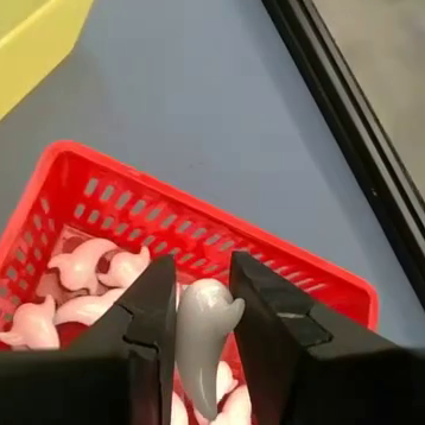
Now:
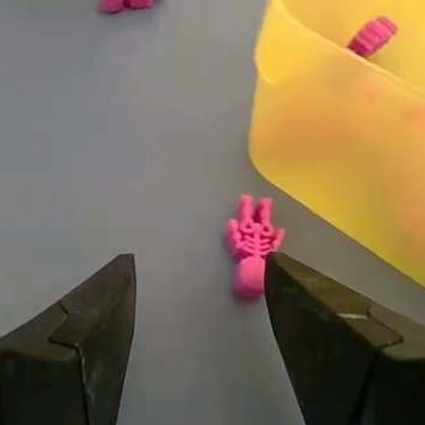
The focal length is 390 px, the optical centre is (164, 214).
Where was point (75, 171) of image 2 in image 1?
out of view
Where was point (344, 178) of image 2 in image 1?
out of view
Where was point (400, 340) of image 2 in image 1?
on the gripper
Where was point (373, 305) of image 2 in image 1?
on the gripper
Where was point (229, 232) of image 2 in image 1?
out of view
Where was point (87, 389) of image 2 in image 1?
on the gripper
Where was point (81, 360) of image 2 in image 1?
on the gripper
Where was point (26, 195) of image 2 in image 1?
out of view
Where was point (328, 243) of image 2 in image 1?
out of view
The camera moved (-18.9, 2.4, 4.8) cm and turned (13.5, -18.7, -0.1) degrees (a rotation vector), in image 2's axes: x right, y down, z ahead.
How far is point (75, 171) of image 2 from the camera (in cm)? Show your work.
Match in image 1: out of view, so can't triangulate
Estimated depth ≈ 15.1 cm
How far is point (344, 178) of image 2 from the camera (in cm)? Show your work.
Match in image 1: out of view, so can't triangulate
Estimated depth ≈ 12.0 cm
